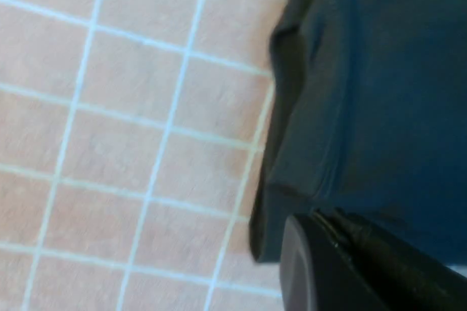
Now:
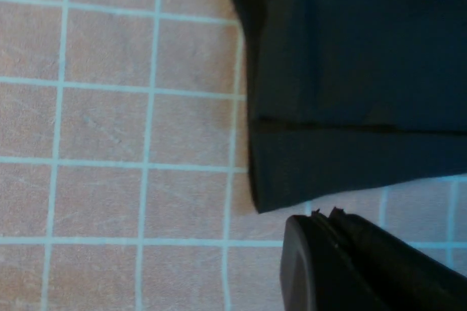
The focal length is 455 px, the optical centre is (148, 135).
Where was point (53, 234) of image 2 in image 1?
[43, 245]
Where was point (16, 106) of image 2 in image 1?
[24, 119]
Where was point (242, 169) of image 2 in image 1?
[244, 218]
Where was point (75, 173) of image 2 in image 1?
[73, 194]
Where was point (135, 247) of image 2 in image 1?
[122, 271]
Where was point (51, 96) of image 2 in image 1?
[62, 115]
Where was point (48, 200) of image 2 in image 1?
[42, 215]
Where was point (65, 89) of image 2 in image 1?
[78, 111]
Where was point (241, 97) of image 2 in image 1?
[259, 149]
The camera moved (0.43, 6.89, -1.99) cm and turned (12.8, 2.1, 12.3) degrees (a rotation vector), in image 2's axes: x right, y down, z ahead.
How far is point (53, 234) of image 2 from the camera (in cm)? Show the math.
In image 1: (43, 245)
Lens distortion: small
Corrected for the turn = (43, 245) rotated by (-12.8, -2.1, -12.3) degrees = (55, 386)
Disparity in y = 386 − 234 = 152 px
Pixels from centre = 386 − 135 = 251 px
Depth = (focal length × move down − pixels from centre × move ahead) ÷ disparity = (455 × 6.89 − 251 × (-1.99)) ÷ 152 = (3134.95 − (-499.49)) ÷ 152 = 3634.44 ÷ 152 = 23.9 cm
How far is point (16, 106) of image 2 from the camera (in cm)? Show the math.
In image 1: (24, 119)
Lens distortion: small
Corrected for the turn = (24, 119) rotated by (-12.8, -2.1, -12.3) degrees = (13, 251)
Disparity in y = 251 − 106 = 145 px
Pixels from centre = 251 − 135 = 116 px
Depth = (focal length × move down − pixels from centre × move ahead) ÷ disparity = (455 × 6.89 − 116 × (-1.99)) ÷ 145 = (3134.95 − (-230.84)) ÷ 145 = 3365.79 ÷ 145 = 23.2 cm
